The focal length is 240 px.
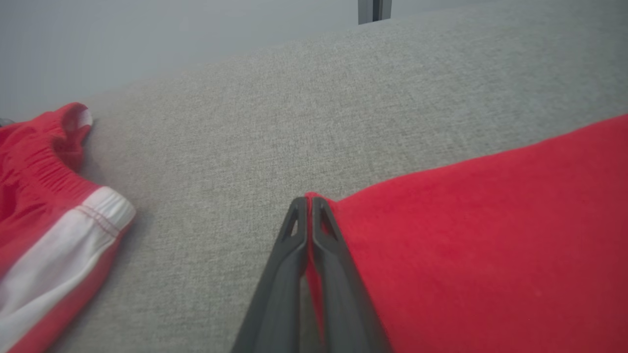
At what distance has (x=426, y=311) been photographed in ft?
0.25

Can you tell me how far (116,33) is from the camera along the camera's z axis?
463 mm

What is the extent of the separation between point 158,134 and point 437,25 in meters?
0.25

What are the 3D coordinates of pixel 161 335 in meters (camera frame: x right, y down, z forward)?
(-0.058, 0.057, 0.089)

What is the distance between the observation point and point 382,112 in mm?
140

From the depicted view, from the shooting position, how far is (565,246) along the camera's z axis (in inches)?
3.07

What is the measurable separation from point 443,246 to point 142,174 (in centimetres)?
16.6

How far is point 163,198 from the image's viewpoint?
12.9 cm

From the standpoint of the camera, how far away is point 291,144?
137 mm

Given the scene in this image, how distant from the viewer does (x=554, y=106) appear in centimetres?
12.1

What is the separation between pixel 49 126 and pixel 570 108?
319 mm

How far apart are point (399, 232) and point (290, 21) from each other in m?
0.52

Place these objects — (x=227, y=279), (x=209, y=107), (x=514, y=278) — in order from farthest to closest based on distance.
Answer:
1. (x=209, y=107)
2. (x=227, y=279)
3. (x=514, y=278)

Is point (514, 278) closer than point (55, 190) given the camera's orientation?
Yes

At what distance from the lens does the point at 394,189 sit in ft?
0.35

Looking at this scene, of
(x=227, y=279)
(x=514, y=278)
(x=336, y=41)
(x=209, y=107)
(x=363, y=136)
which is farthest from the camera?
(x=336, y=41)

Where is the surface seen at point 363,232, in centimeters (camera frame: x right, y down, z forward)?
(2.0, 1.8, 9.6)

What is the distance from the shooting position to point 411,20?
23.3 cm

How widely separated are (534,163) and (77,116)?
12.40 inches

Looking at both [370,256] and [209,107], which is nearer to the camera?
[370,256]

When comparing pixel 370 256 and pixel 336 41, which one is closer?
pixel 370 256

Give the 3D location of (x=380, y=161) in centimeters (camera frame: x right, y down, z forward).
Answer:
(3.3, -1.2, 11.9)
